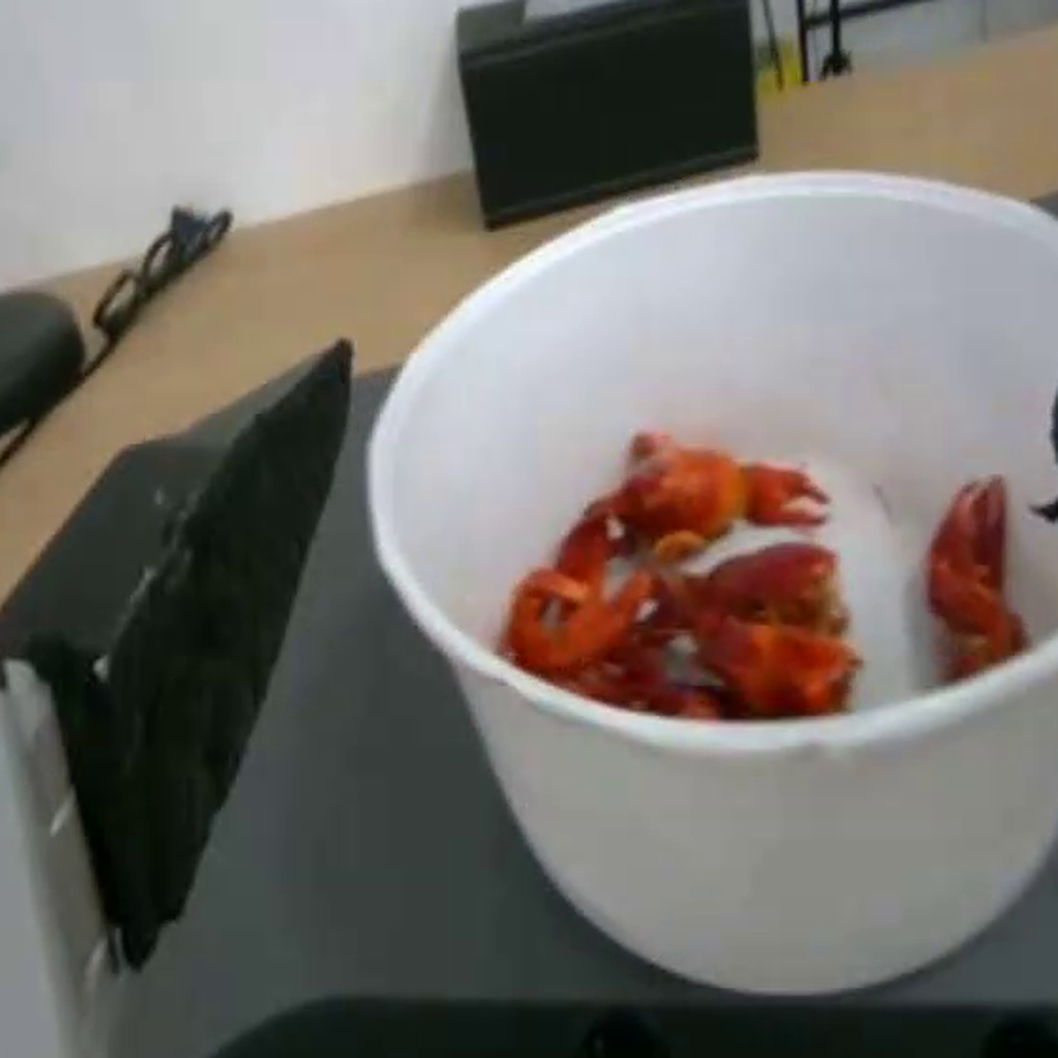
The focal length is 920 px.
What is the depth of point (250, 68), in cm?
70.4
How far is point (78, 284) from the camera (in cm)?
70.3
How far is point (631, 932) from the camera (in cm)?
24.4
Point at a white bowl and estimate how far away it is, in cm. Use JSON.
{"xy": [871, 325], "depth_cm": 34.5}
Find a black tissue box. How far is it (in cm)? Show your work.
Location: (613, 99)
Endpoints: (469, 120), (750, 57)
Apparent size = √((750 − 469)² + (120 − 57)²) = 288 px
True size ≈ 19.6 cm
Distance from the camera = focal length × true size / apparent size = 920 × 19.6 / 288 = 62.6 cm
